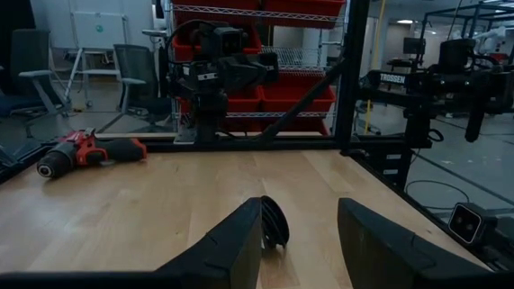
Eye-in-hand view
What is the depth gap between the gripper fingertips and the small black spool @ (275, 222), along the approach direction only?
That'd be 222 mm.
